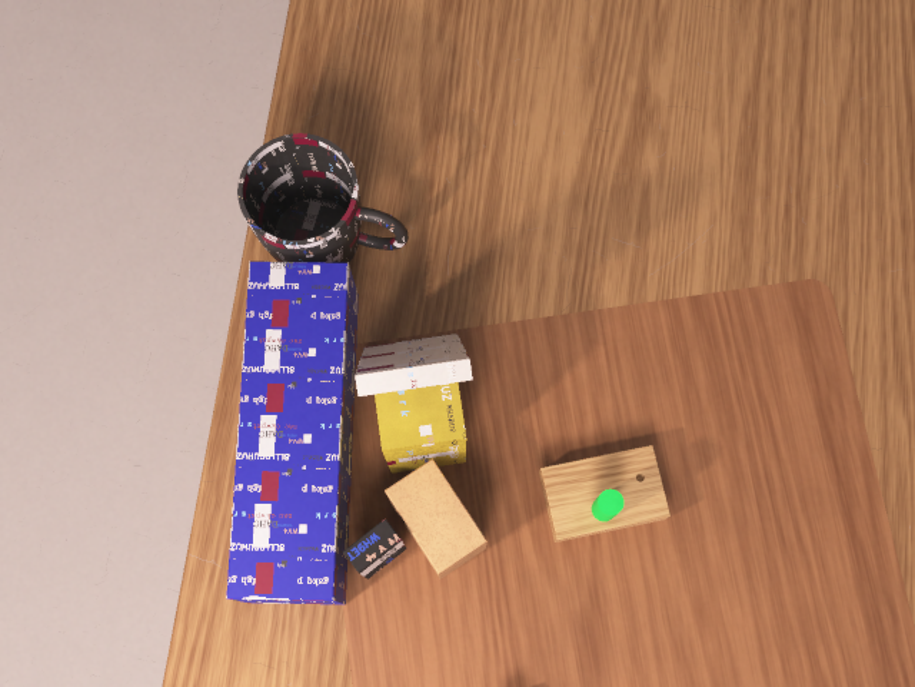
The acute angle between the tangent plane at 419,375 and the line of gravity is 69°.
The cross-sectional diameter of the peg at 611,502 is 1.8 cm.
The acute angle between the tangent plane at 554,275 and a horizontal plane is 0°.
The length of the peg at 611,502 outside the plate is 4.2 cm.
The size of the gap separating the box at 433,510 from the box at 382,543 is 0.9 cm.
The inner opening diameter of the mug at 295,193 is 8.0 cm.
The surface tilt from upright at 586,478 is 90°.
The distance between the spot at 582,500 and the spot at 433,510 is 11.8 cm.
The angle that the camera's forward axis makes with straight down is 15°.
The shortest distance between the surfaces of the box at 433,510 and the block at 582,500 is 5.2 cm.
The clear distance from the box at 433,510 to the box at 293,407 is 3.1 cm.
